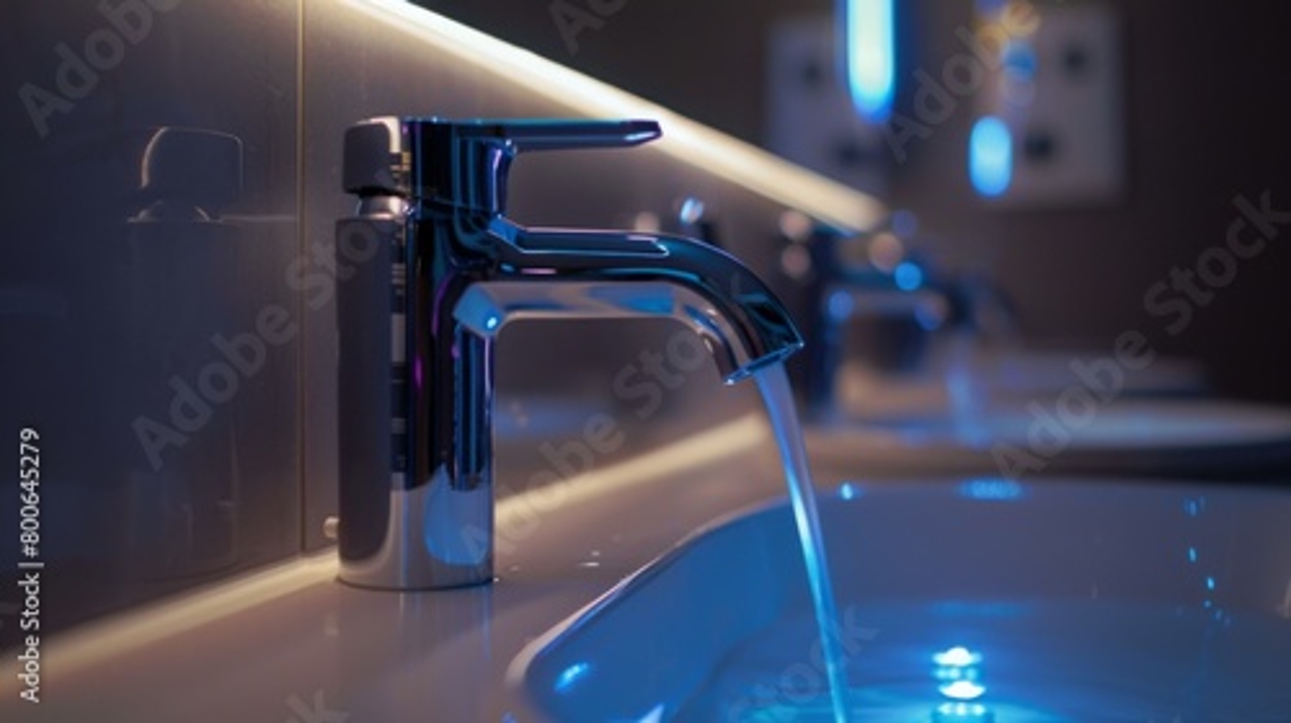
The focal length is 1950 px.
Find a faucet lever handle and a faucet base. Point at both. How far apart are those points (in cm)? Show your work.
Faucet lever handle: pixel (463, 156), depth: about 60.0 cm
Faucet base: pixel (429, 540), depth: about 61.9 cm
Difference in the image plane: about 12.1 cm
Depth difference = 61.9 - 60.0 = 1.9 cm
Distance = sqrt(difference in the image plane^2 + depth difference^2) = sqrt(12.1^2 + 1.9^2) = 12.2 cm
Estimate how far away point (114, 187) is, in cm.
55.6
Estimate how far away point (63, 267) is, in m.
0.537
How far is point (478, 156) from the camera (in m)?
0.603
